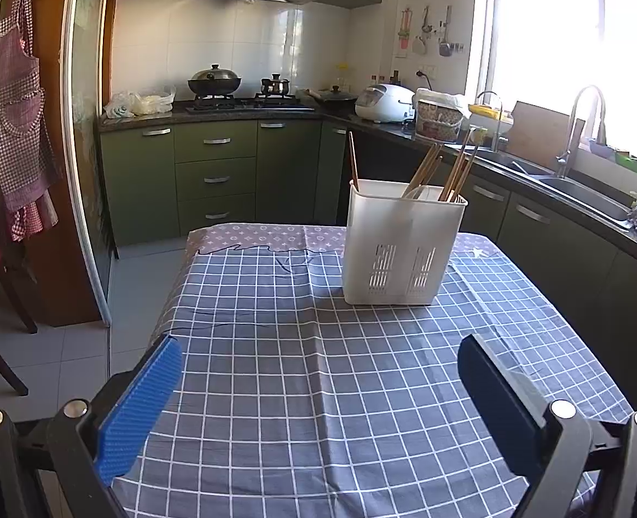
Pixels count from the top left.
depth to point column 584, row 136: 106.2 cm.
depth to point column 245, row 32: 188.2 cm.
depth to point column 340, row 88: 223.0 cm.
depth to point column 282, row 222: 217.8 cm.
